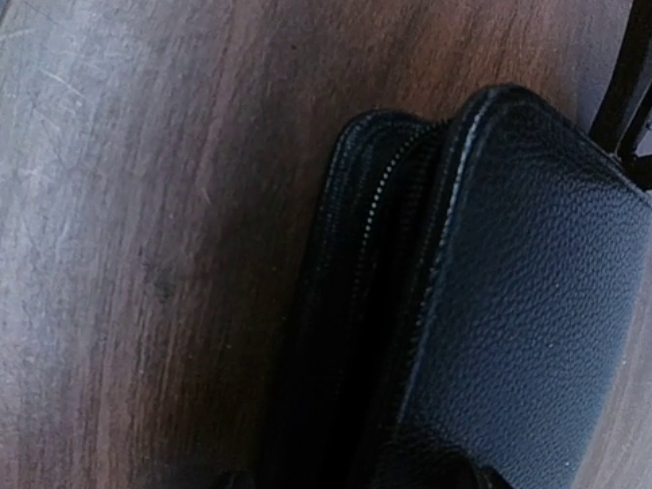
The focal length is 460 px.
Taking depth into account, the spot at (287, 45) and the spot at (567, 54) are 10.1 centimeters apart.
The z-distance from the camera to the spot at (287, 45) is 10.2 centimeters.
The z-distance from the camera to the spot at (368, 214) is 10.8 centimeters.
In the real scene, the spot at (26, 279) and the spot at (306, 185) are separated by 6.9 centimeters, point to point.
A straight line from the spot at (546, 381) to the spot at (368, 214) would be 6.1 centimeters long.
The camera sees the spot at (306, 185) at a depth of 10.8 centimeters.
